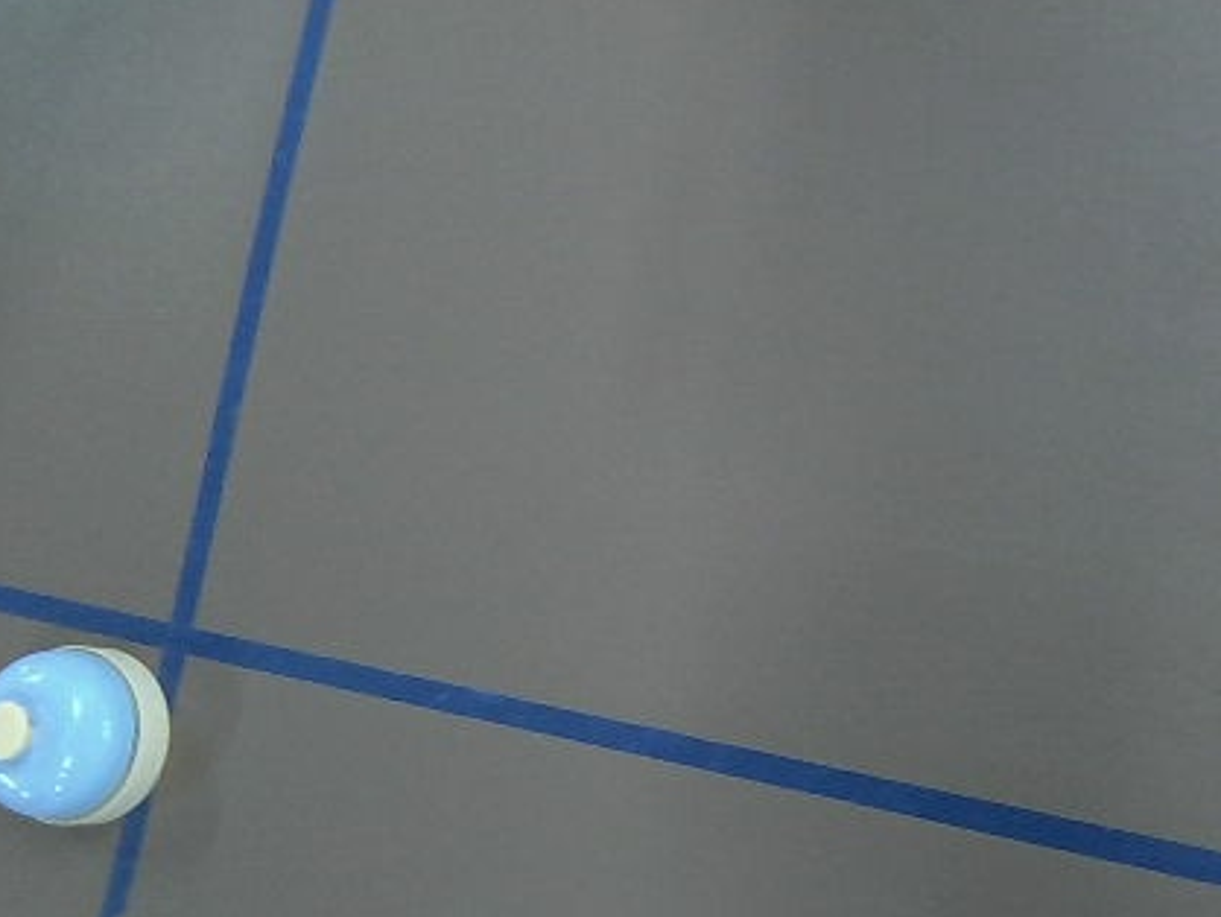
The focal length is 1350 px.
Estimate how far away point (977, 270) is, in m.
0.44
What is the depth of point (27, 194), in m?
0.54
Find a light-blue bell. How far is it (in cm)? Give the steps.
Location: (68, 731)
Edges: (68, 646), (68, 825)
Size in the image = 825 - 646 = 179 px
True size ≈ 6.2 cm
Depth = focal length × true size / size in the image = 1350 × 6.2 / 179 = 46.8 cm
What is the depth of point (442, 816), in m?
0.46
